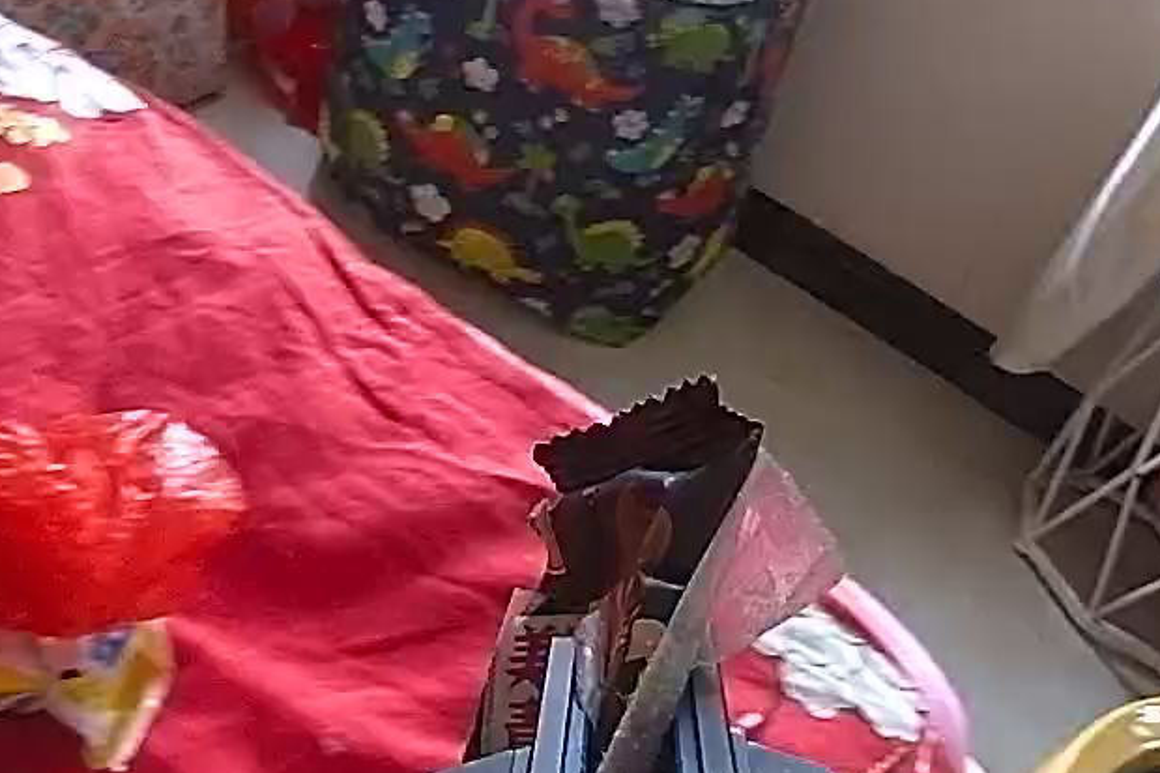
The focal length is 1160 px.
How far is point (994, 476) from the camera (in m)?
1.453
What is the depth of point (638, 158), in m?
1.187
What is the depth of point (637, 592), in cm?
12.5
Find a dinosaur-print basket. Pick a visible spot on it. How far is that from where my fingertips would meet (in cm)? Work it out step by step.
Where the fingertips would meet: pixel (611, 702), depth ≈ 13.1 cm
Dinosaur-print basket: pixel (558, 135), depth ≈ 116.8 cm
Ahead = object depth - fingertip depth = 116.8 - 13.1 = 103.7 cm
Right of the fingertips ≈ -5.6 cm
Down from the fingertips ≈ -30.9 cm
Distance = √(ahead² + right² + down²) = √(103.7² + (-5.6)² + (-30.9)²) = 108.4 cm
